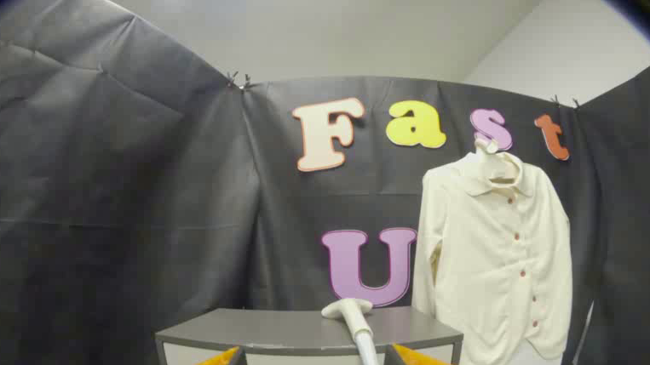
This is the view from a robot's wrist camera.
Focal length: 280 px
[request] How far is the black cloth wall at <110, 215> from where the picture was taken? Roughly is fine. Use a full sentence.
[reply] From the viewpoint of this photo, the black cloth wall at <110, 215> is 18 in away.
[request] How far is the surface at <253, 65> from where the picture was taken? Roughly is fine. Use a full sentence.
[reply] From the viewpoint of this photo, the surface at <253, 65> is 85 in away.
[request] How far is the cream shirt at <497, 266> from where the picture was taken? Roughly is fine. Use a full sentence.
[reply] From the viewpoint of this photo, the cream shirt at <497, 266> is 20 in away.
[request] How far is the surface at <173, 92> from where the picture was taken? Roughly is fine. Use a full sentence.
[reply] From the viewpoint of this photo, the surface at <173, 92> is 27 in away.
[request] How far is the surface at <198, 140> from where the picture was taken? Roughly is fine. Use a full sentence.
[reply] From the viewpoint of this photo, the surface at <198, 140> is 31 in away.
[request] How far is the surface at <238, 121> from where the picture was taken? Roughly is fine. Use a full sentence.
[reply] From the viewpoint of this photo, the surface at <238, 121> is 40 in away.
